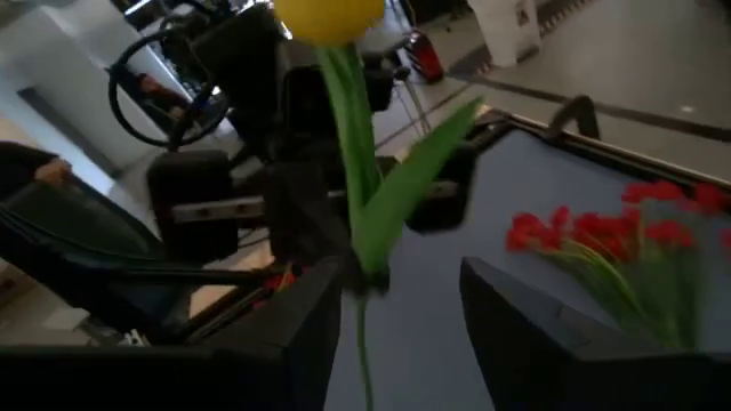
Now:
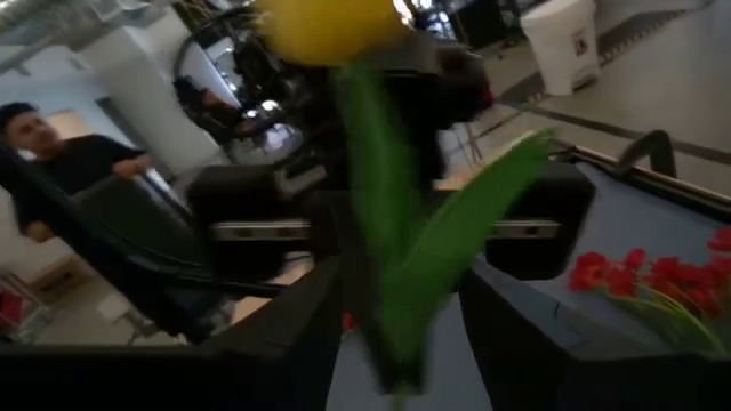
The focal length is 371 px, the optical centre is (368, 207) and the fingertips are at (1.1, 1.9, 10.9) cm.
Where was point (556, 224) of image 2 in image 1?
[455, 184]
